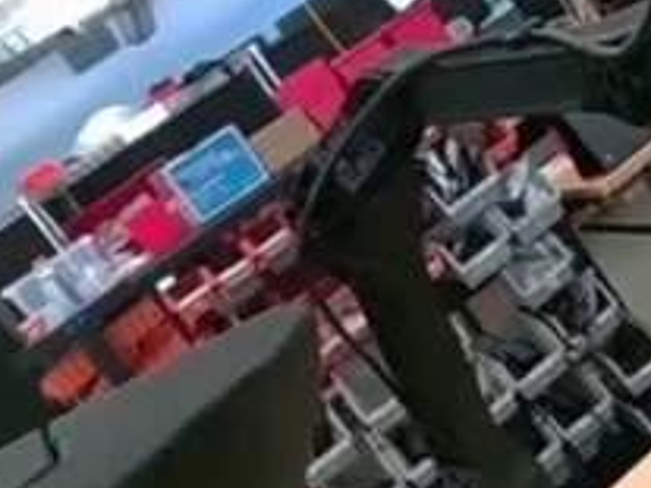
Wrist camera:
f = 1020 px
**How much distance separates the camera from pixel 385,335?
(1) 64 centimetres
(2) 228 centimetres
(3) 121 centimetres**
1

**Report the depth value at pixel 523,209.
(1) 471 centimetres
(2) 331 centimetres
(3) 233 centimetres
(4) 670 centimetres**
3

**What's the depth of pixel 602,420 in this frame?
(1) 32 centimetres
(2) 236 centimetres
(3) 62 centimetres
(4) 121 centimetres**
2

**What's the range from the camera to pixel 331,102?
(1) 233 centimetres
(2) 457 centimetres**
1

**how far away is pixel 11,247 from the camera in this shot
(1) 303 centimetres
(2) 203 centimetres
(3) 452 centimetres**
3

